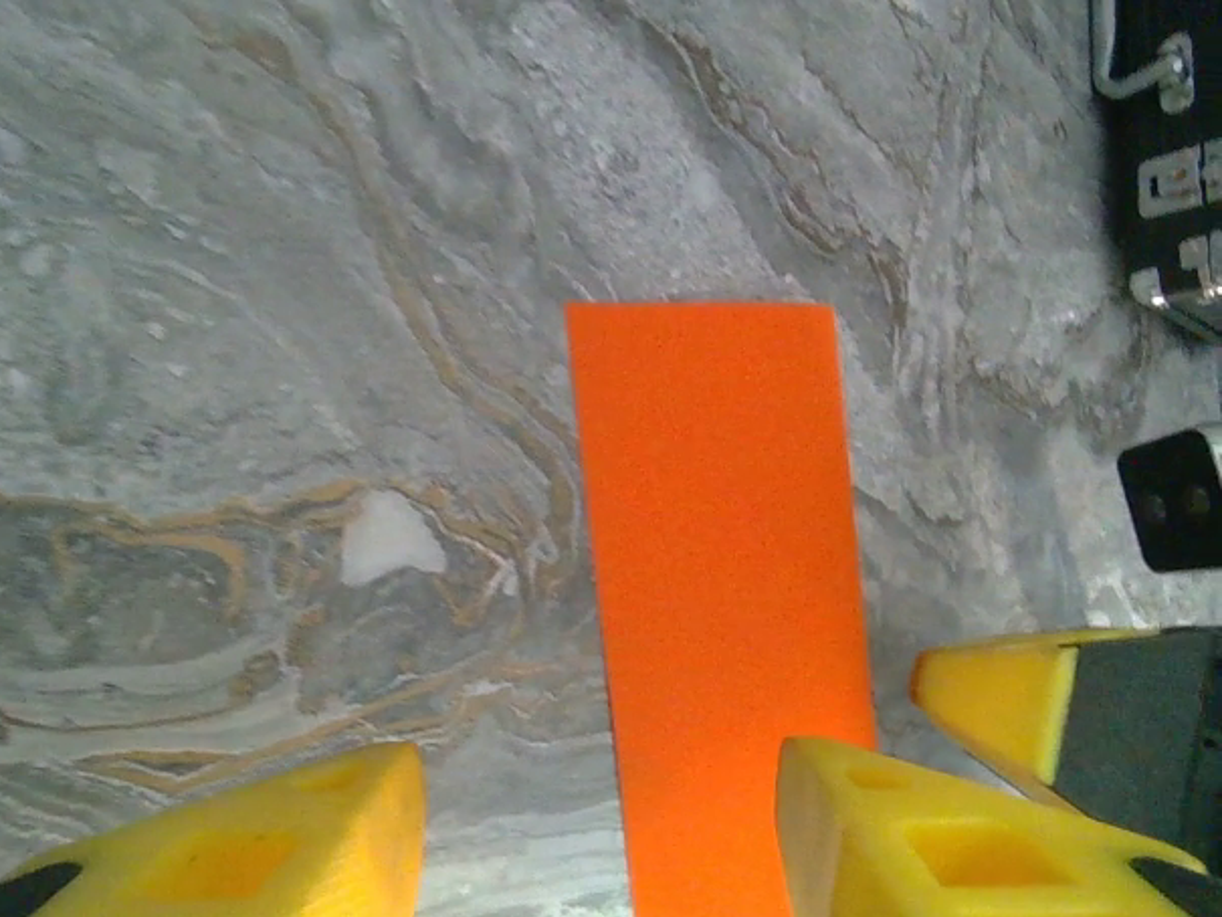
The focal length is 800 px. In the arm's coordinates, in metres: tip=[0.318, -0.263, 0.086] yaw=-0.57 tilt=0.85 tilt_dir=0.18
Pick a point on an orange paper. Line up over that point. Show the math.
Orange paper: at (707, 402)
Where the gripper would land: (355, 700)
Error right in the picture ≈ 0.095 m
Error up in the picture ≈ 0.067 m
Picture right, in the arm's axes = (cos(yaw), sin(yaw)) = (cos(-0.57), sin(-0.57)) = (0.842, -0.540)
Picture up, in the arm's axes = (-sin(yaw), cos(yaw)) = (0.540, 0.842)
Move = error right * picture right + error up * picture up = 0.095 * (0.842, -0.540) + 0.067 * (0.540, 0.842) = (0.116, 0.005) m
Target = tip + move = (0.318, -0.263) + (0.116, 0.005) = (0.434, -0.258) m
Length of the move = sqrt(0.116^2 + 0.005^2) = 0.116 m
Already lined up (within 0.02 m)? 0.116 >= 0.02, so no
